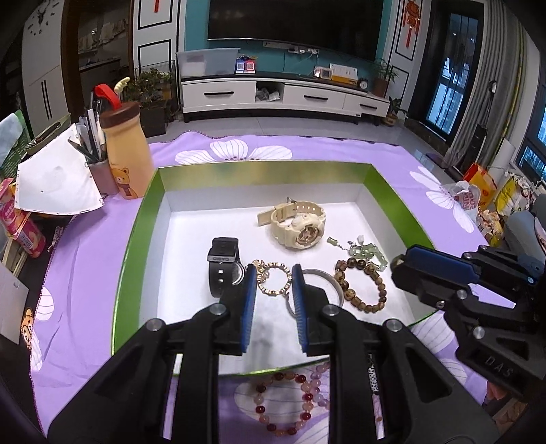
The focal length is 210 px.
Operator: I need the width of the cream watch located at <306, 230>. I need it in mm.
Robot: approximately 80 mm
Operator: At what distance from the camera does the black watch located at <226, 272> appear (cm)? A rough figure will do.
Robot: approximately 15 cm
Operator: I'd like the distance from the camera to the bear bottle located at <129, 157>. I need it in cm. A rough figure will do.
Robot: approximately 23 cm
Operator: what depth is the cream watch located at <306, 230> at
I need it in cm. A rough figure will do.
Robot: approximately 22 cm
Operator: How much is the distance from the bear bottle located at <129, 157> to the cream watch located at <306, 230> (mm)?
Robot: approximately 255 mm
